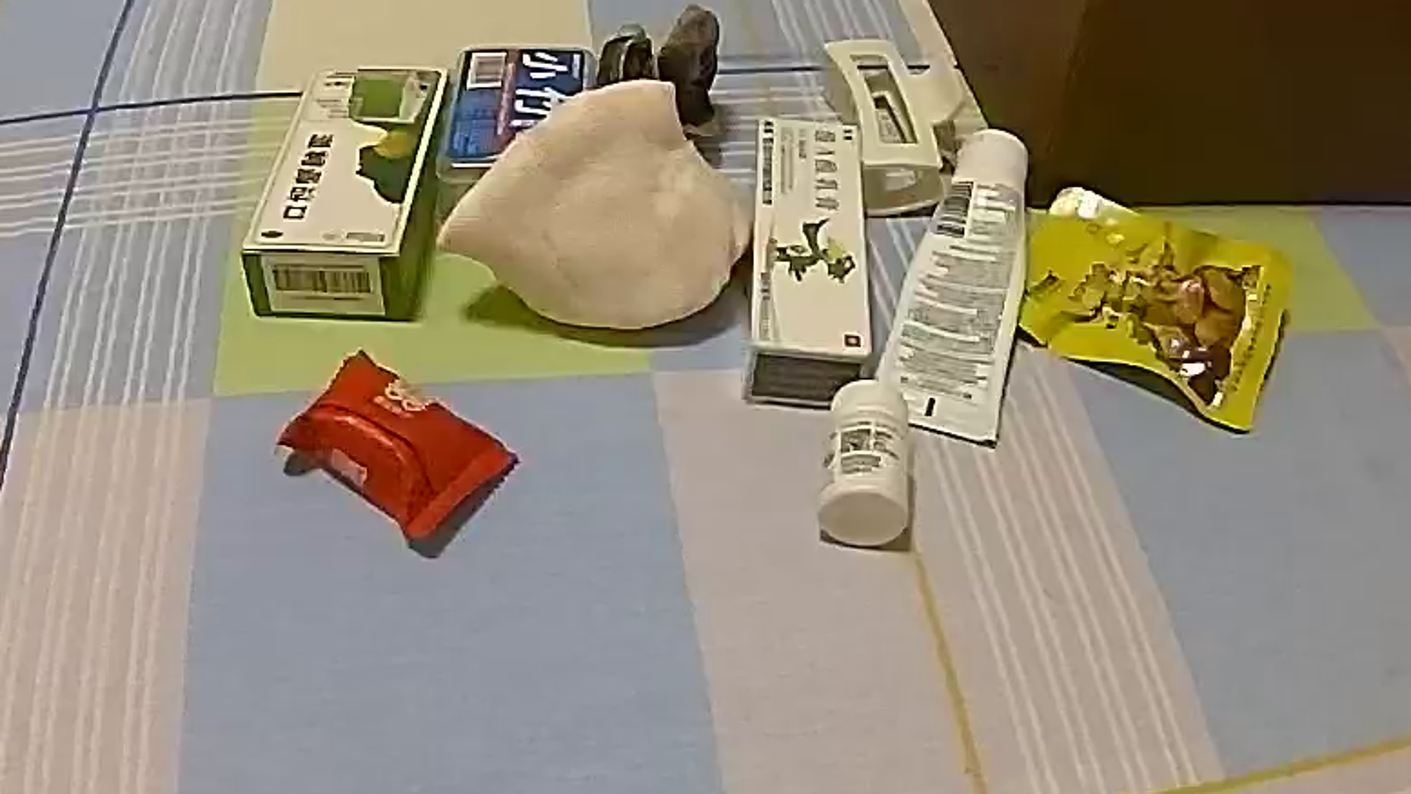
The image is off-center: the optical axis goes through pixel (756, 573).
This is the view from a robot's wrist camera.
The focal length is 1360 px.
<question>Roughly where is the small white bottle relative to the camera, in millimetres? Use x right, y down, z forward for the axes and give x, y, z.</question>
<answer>(45, -14, 403)</answer>
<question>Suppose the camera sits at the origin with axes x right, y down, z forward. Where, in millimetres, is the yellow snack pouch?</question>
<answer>(162, -76, 472)</answer>
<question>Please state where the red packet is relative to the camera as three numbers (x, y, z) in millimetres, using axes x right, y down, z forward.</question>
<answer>(-95, -19, 399)</answer>
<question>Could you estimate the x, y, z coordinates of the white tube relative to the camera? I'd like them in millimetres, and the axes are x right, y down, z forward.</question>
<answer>(91, -81, 476)</answer>
